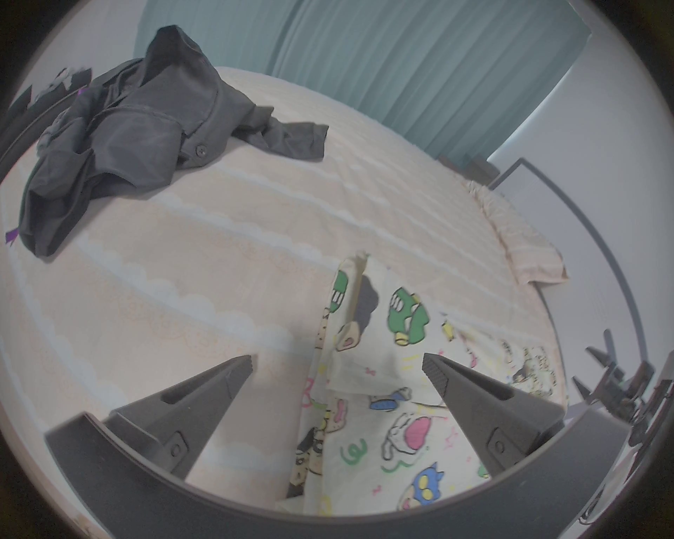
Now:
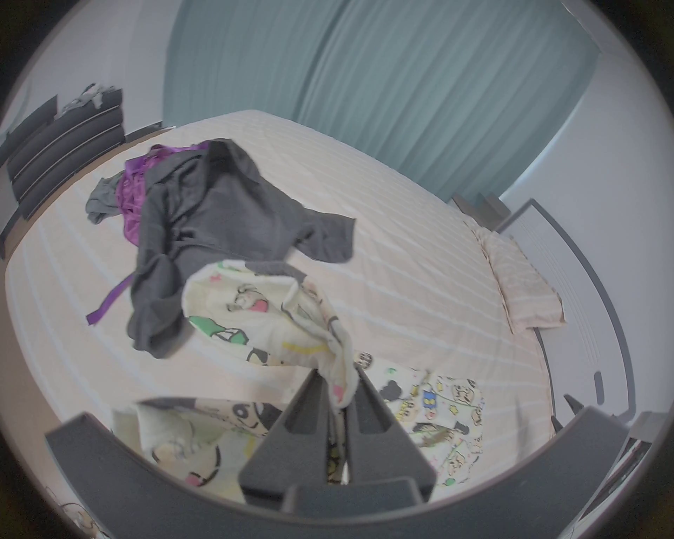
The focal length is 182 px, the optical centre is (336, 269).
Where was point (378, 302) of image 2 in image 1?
[363, 205]
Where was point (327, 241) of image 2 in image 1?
[289, 140]
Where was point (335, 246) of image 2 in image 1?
[300, 143]
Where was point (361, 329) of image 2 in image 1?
[337, 229]
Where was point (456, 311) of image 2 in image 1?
[462, 242]
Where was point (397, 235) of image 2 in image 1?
[381, 158]
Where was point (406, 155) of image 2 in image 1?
[388, 111]
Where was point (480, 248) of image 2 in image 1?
[472, 198]
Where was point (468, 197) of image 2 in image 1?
[454, 159]
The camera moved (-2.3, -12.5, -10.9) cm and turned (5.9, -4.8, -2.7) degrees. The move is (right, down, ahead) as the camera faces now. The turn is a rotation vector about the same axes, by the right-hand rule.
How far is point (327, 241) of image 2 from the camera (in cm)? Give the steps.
Match in image 1: (289, 140)
Lens distortion: too large to triangulate
Estimated depth ≈ 37.8 cm
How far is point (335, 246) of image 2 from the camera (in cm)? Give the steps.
Match in image 1: (300, 143)
Lens distortion: too large to triangulate
Estimated depth ≈ 37.4 cm
